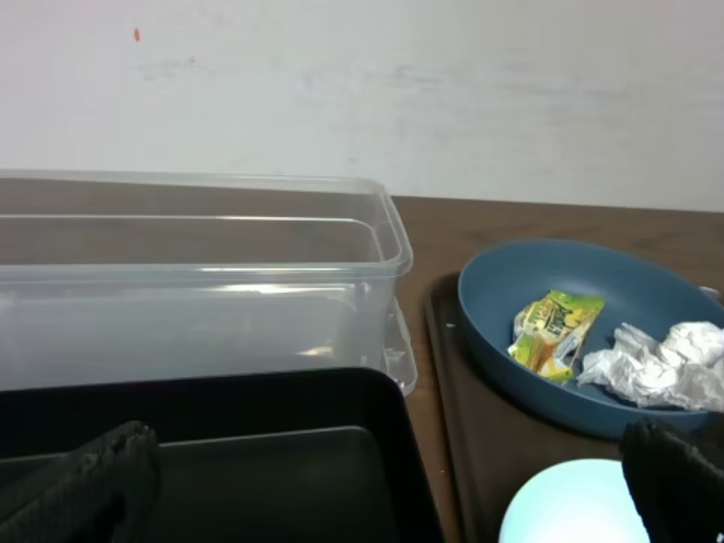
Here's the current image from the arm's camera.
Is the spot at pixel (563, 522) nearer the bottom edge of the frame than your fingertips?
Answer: Yes.
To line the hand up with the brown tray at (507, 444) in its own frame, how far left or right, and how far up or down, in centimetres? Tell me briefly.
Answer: You'd move 7.4 cm to the right and 15.6 cm down.
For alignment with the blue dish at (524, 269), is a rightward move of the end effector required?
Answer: yes
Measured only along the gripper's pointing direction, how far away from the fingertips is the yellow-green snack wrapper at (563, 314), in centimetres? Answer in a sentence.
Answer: Depth-wise, along the approach, the yellow-green snack wrapper at (563, 314) lies in front of the fingers by 26.9 cm.
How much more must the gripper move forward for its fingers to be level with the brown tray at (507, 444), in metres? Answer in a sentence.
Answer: Along the gripper's pointing direction, the brown tray at (507, 444) lies ahead of the fingertips by 0.154 m.
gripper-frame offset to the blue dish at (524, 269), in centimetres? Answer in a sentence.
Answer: Move the gripper 11.7 cm to the right, 11.1 cm down and 31.1 cm forward.
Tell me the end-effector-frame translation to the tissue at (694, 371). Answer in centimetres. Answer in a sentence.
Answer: You'd move 18.5 cm to the right, 11.0 cm down and 16.7 cm forward.
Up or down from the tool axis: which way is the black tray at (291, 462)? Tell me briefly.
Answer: It's down in the gripper's frame.
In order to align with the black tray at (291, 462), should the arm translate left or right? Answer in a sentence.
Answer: The side of the gripper that the black tray at (291, 462) is on is the left.
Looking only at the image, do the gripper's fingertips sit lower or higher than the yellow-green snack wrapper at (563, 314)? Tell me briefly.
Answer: The gripper's fingertips are lower in the image.
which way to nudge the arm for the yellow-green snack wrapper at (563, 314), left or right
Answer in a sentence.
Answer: Measured against the claw, the yellow-green snack wrapper at (563, 314) lies right.
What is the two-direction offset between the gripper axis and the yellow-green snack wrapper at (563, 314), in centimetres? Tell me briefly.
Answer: Go 14.1 cm to the right and 13.2 cm down.
